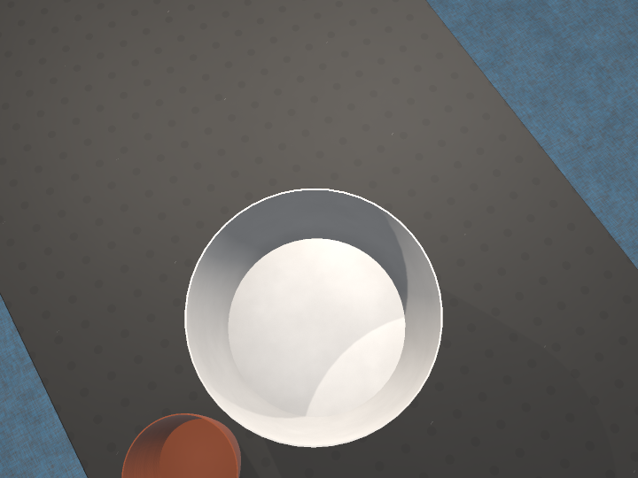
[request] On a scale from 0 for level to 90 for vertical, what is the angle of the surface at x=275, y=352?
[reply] About 0 deg.
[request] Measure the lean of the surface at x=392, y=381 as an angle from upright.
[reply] About 12 deg.
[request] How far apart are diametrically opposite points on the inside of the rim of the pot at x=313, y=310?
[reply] About 23.4 centimetres.
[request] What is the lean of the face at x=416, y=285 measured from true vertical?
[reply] About 5 deg.
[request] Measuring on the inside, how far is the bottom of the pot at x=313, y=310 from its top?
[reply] About 14.4 centimetres.
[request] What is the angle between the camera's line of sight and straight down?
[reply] About 14 deg.
